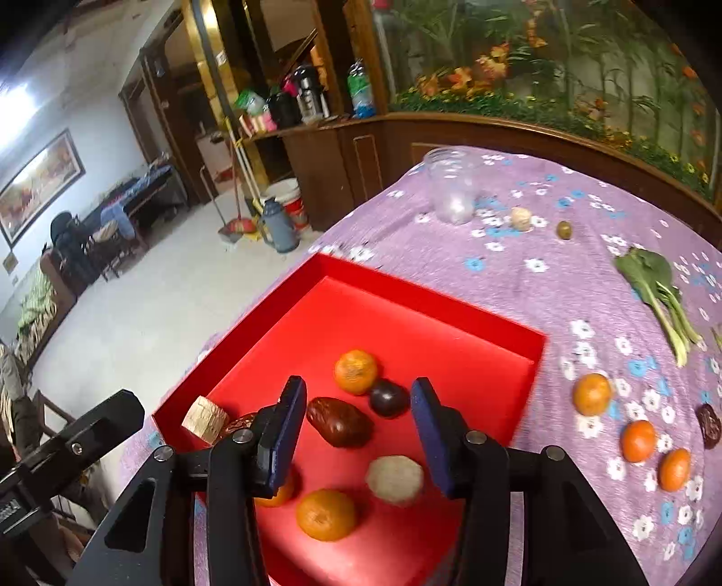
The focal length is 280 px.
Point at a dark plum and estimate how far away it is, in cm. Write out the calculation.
Pixel: (388, 397)
Edge pixels: (377, 414), (400, 385)
Span in the image = sqrt((400 - 377)**2 + (414 - 385)**2) = 37 px
Actual span ~ 2.5 cm
Depth = focal length * actual span / span in the image = 280 * 2.5 / 37 = 18.9 cm
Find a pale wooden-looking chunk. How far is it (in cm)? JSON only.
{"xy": [205, 419], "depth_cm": 17.5}
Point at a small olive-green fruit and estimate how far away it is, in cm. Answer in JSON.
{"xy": [563, 230], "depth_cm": 27.4}
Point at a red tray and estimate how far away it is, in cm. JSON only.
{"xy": [406, 298], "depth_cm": 24.3}
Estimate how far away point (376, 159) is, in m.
1.308
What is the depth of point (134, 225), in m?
2.338
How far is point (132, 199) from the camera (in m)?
2.200
